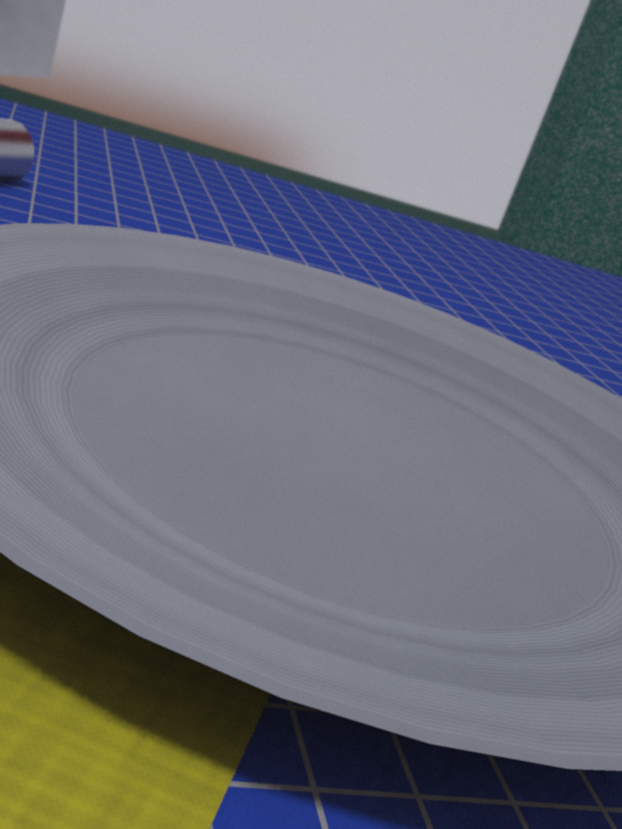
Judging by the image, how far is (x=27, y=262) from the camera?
11.64 inches

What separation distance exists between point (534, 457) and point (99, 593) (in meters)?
0.196

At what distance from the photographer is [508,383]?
354 millimetres

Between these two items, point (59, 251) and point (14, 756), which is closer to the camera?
point (14, 756)

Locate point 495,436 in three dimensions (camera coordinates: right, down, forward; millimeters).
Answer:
(62, 7, 322)

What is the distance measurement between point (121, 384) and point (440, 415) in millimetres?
114

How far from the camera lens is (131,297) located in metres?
0.315

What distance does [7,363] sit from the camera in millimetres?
240

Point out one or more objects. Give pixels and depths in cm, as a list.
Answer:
- plate (316, 488): 24.5 cm

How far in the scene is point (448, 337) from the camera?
0.373 m

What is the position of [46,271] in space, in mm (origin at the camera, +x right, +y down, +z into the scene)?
(-82, -44, 298)

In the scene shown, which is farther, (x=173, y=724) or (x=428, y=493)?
(x=428, y=493)

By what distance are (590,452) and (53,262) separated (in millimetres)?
186

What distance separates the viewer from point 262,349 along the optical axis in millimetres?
327

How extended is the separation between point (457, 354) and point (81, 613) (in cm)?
22.0

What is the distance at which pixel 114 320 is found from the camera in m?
0.299

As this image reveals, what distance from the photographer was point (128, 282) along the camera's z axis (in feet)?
1.055

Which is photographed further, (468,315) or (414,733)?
(468,315)
